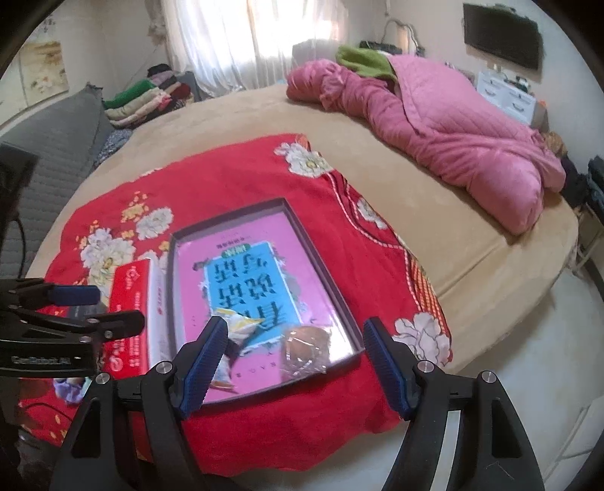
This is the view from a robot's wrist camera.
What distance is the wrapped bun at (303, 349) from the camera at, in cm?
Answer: 22.8
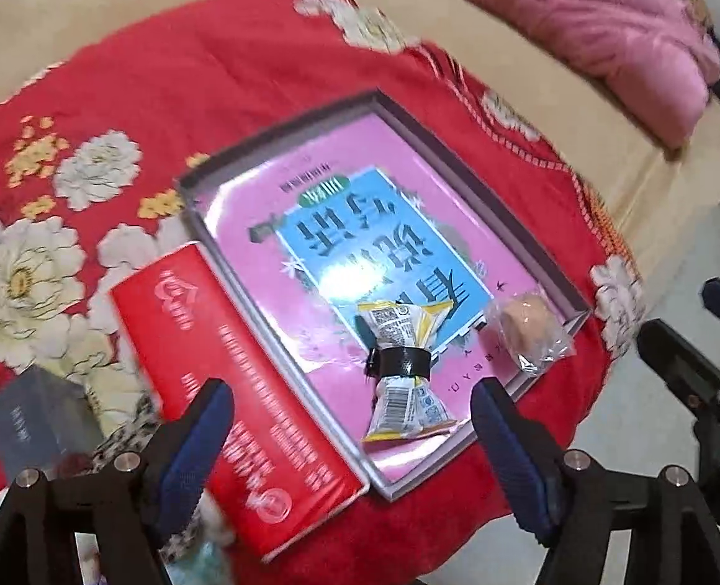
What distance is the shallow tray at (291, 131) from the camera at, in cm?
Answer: 34.2
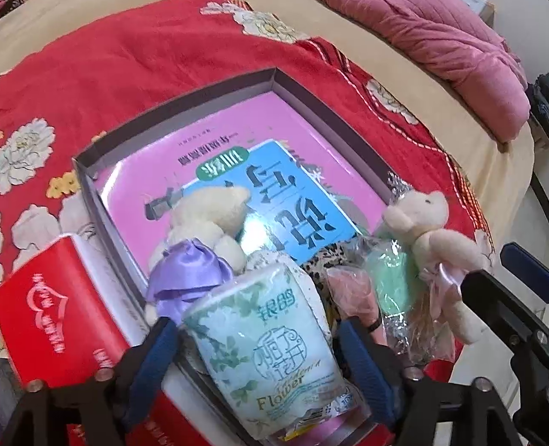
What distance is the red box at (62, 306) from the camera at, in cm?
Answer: 8.7
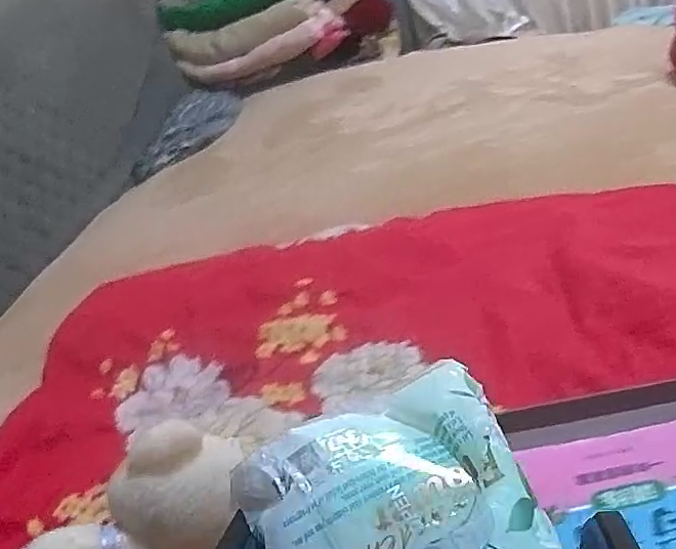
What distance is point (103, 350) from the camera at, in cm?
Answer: 73.3
